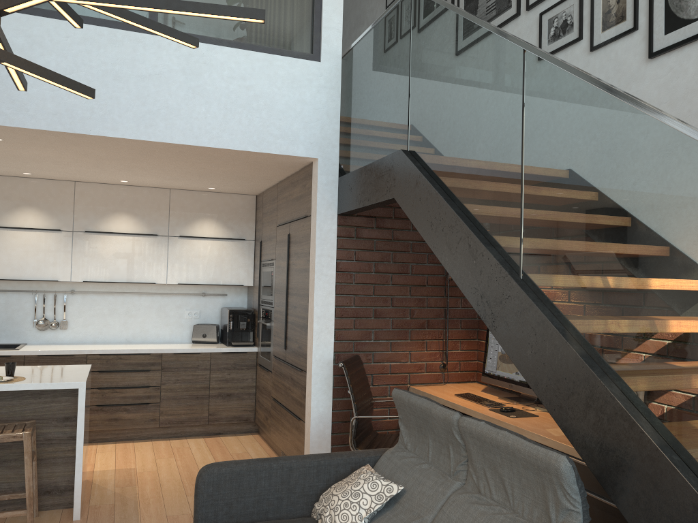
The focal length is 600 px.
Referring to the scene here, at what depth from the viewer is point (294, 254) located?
4.83 m

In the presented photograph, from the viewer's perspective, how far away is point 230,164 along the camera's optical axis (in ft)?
15.3

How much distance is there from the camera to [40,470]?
12.7 feet

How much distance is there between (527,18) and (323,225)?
2.08 meters

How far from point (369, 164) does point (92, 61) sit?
6.13 ft

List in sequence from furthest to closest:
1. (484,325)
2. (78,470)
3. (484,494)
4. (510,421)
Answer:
(484,325), (78,470), (510,421), (484,494)

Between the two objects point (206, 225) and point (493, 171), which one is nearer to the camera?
point (493, 171)

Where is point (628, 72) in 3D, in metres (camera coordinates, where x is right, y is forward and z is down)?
(1.59, 3.44, -1.08)

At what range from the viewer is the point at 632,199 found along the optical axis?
6.25ft

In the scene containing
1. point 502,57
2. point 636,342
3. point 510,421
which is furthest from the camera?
point 510,421

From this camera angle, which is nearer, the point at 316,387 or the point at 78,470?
the point at 78,470

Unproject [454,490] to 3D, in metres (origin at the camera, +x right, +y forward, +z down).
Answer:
(0.43, 2.46, 0.93)

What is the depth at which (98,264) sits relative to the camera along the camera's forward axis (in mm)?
5730

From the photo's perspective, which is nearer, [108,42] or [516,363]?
[516,363]

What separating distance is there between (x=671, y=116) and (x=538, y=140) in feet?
2.02

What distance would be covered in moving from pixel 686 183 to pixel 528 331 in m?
0.80

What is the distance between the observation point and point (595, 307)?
6.68ft

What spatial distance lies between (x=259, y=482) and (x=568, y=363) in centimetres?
155

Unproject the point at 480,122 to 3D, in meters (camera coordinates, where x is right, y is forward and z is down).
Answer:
(0.60, 2.74, -0.63)

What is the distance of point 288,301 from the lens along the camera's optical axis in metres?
4.95

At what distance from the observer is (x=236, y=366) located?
5905mm

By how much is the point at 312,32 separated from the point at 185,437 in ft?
12.6

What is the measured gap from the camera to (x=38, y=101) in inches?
146
